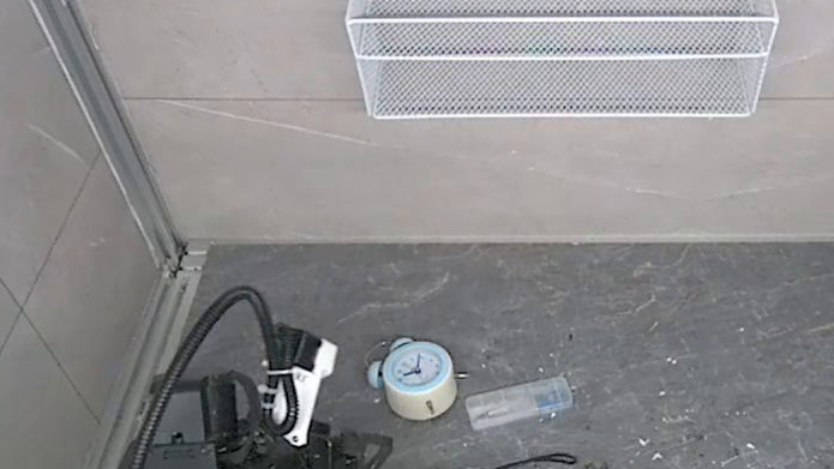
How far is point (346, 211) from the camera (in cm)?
122.6
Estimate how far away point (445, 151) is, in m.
1.16
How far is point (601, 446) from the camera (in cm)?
102.8
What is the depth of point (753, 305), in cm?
116.8
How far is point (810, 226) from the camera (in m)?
1.26
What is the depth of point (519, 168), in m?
1.18
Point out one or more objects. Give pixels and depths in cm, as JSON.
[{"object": "white wire basket", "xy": [425, 56], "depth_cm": 101.2}]
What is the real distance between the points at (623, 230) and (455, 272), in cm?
25.1
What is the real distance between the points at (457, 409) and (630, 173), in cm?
40.0
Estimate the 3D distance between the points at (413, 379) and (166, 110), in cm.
46.7
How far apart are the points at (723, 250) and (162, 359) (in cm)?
76.7
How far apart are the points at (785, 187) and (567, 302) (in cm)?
34.4
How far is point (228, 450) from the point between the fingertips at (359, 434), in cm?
17.5
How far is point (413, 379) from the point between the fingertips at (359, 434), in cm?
22.3
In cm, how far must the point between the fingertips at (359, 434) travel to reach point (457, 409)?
24.5
